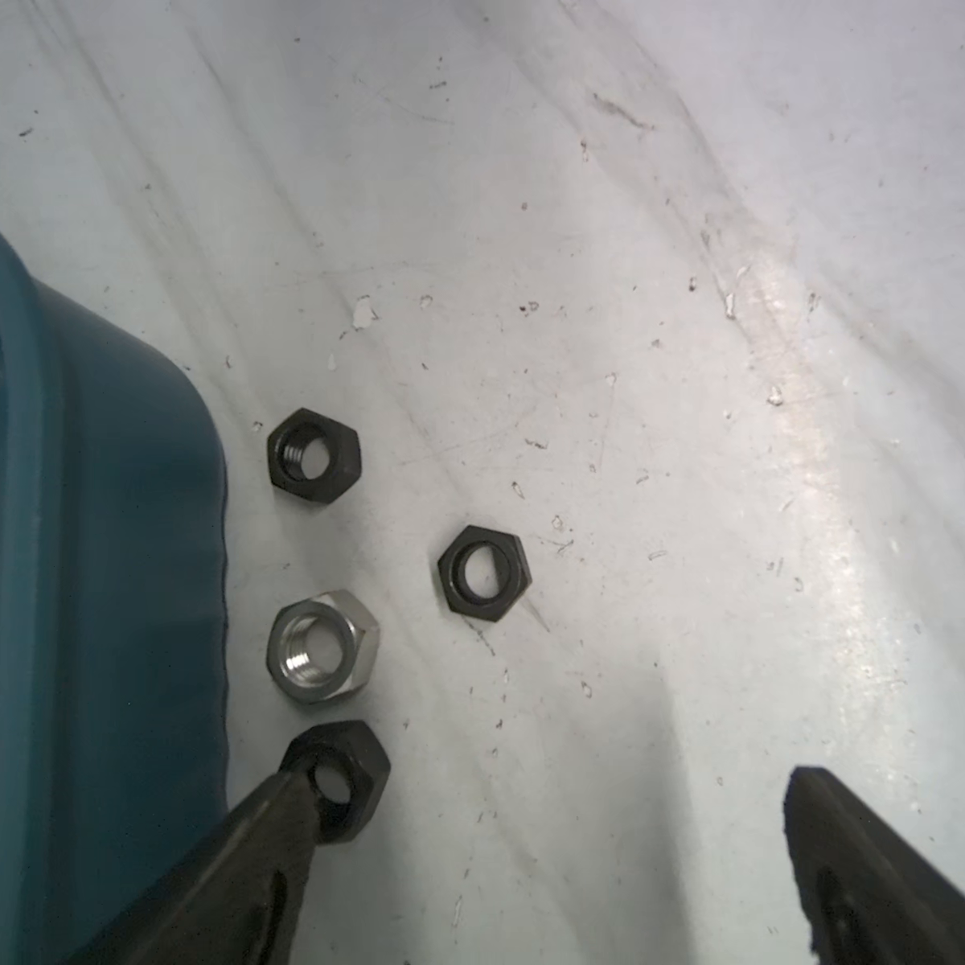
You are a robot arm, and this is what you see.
Input: Quick one: left or right to line the gripper up with the dark teal storage box at (47,614)?
A. left B. right
Output: A.
Input: To reach the dark teal storage box at (47,614), does the black nut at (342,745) need to go left or right, judging by the image?
A. left B. right
Output: A.
Input: The black nut is the goal; which way does the dark teal storage box at (47,614) move relative to the camera: farther or closer?
A. farther B. closer
Output: A.
